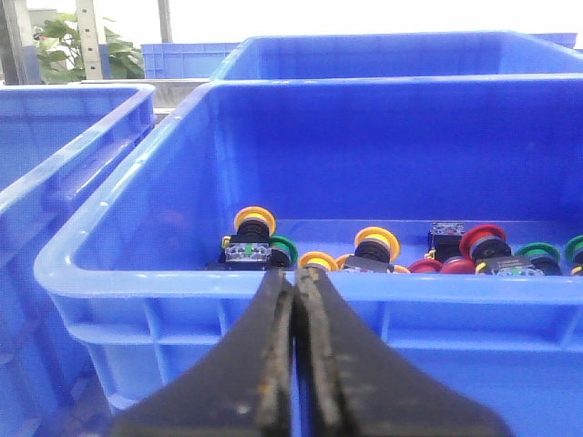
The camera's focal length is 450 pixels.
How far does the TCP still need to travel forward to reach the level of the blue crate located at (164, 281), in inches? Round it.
2 in
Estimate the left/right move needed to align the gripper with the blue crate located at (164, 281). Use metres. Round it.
0.05 m left
